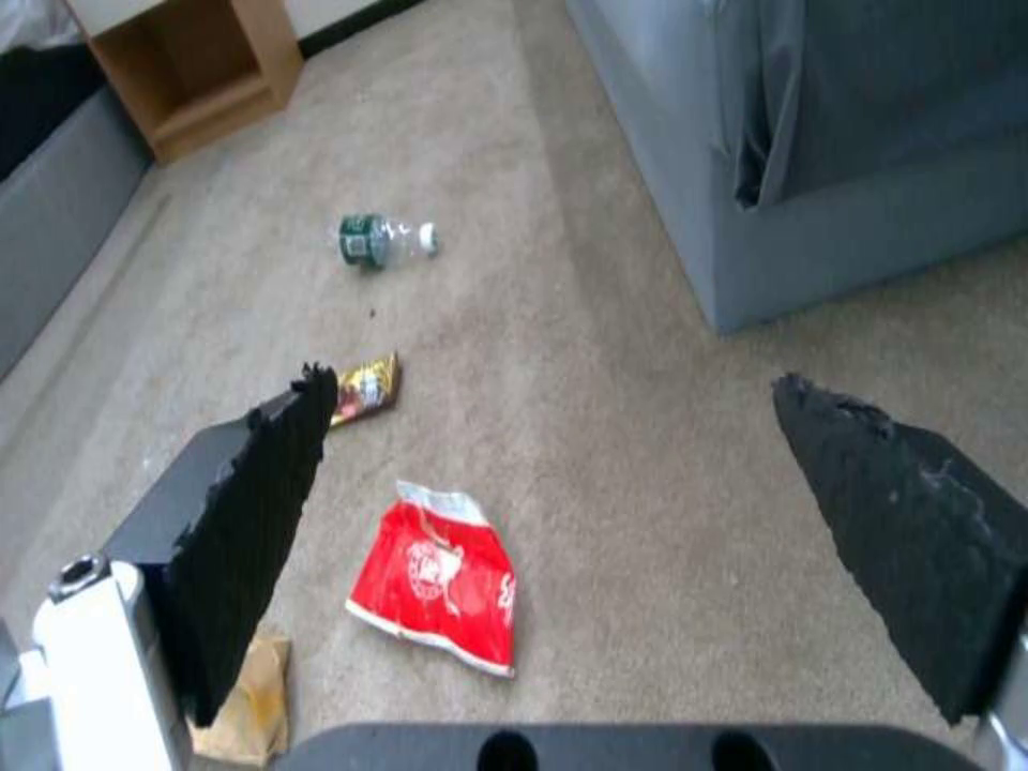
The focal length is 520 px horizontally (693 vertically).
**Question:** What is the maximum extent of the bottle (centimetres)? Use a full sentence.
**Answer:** The true length of the bottle, not its pixel size, is 15.5 centimetres.

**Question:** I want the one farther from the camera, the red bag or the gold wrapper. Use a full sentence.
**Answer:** Comparing how far the red bag and the gold wrapper are from the camera, the farther is the gold wrapper.

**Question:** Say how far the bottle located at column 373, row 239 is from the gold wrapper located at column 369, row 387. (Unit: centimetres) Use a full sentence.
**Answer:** The distance of the bottle located at column 373, row 239 from the gold wrapper located at column 369, row 387 is about 21.6 centimetres.

